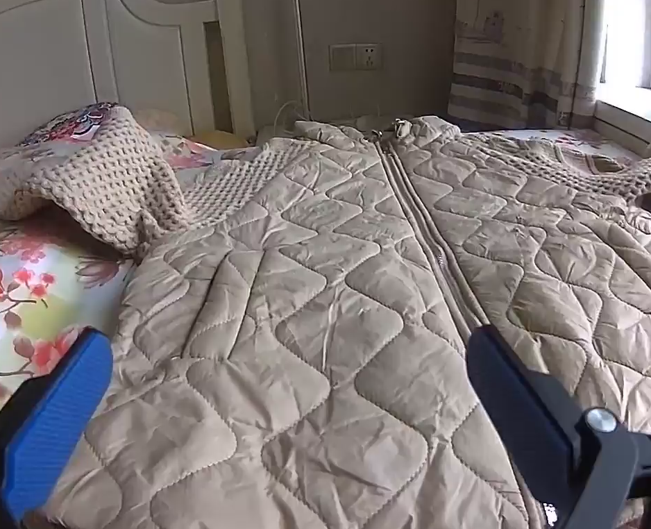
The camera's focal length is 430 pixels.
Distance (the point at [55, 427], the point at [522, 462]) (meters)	0.101
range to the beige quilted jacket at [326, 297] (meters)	0.319
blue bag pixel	blue bag not found
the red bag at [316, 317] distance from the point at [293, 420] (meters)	not in this picture
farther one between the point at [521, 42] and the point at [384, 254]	point at [521, 42]
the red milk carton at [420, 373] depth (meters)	not in frame
